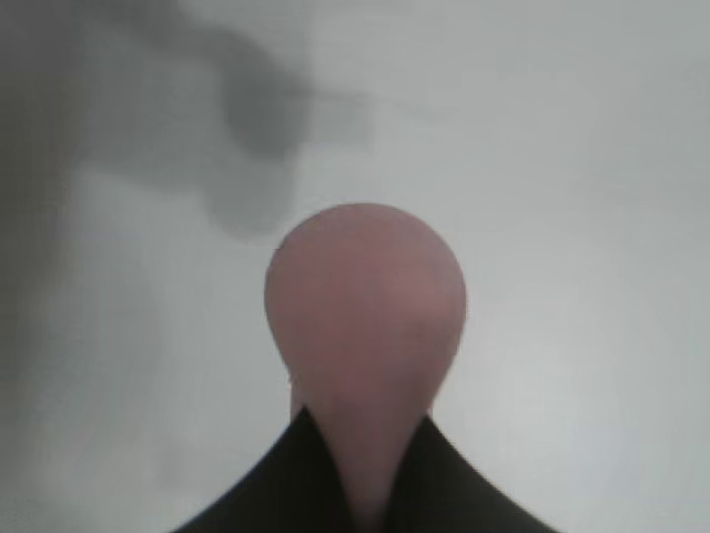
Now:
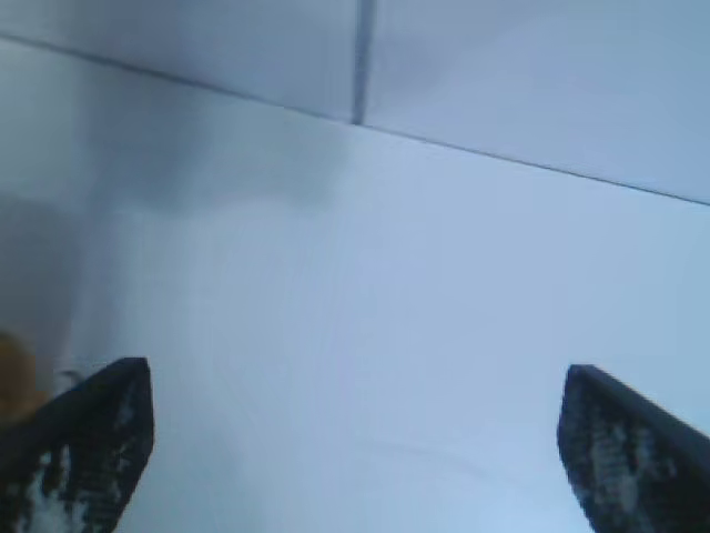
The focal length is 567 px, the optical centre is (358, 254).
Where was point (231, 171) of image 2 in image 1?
out of view
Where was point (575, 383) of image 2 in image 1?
on the gripper
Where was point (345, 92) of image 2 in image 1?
out of view
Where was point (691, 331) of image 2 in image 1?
out of view
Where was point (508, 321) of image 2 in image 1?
out of view
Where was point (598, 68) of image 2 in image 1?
out of view
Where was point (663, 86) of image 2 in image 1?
out of view
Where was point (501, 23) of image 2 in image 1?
out of view
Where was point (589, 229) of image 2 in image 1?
out of view
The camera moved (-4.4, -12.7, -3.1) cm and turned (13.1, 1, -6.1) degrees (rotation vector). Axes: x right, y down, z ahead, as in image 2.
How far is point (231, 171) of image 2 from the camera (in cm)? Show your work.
Match in image 1: out of view, so can't triangulate
Estimated depth ≈ 32.9 cm
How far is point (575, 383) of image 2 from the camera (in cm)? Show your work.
Match in image 1: it moves with the camera, so can't triangulate
Estimated depth ≈ 11.6 cm
